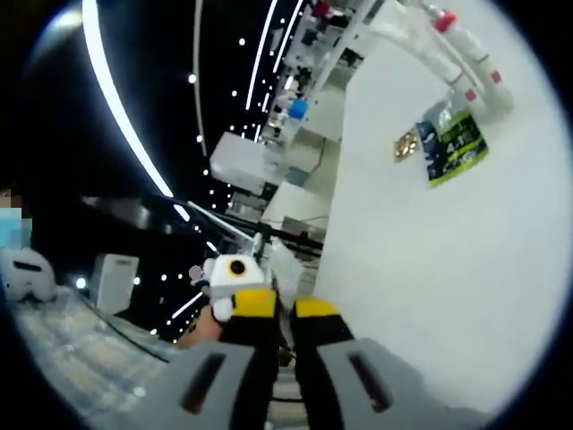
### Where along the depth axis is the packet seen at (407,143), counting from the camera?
28.5 centimetres

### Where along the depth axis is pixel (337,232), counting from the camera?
47.4 centimetres

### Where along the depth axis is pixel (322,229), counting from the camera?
206.3 centimetres

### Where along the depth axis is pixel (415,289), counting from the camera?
18.5 centimetres

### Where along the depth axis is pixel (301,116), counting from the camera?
267.4 centimetres

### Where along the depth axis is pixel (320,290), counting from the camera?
43.8 centimetres

